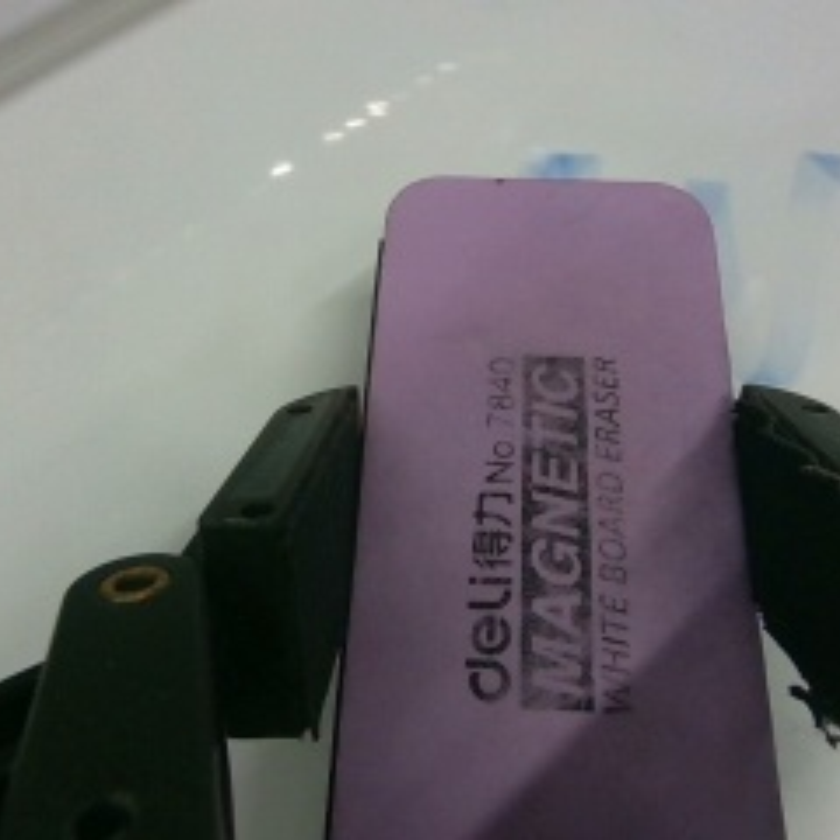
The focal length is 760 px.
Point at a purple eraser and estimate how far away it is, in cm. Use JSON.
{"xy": [554, 712], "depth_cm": 7.7}
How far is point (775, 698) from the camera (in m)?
0.109
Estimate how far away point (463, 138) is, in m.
0.160
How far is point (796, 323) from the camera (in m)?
0.141
